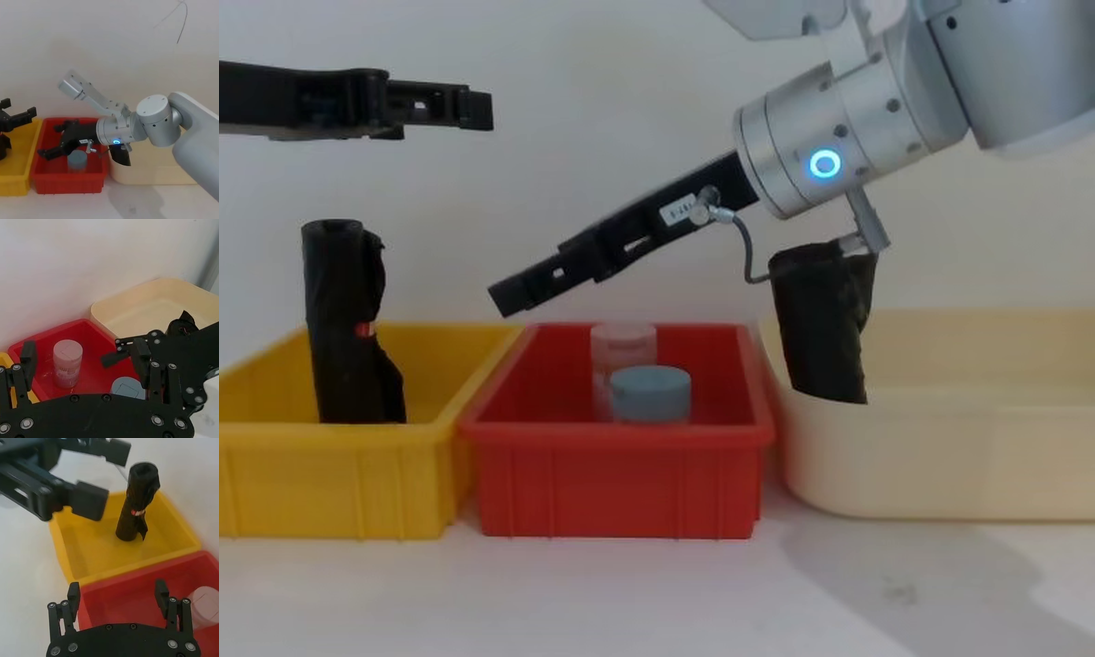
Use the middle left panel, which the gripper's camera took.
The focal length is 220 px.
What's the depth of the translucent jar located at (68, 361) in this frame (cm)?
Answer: 36.7 centimeters
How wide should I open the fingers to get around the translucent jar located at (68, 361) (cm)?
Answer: 4.7 centimeters
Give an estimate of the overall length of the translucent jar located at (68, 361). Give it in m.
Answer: 0.090 meters
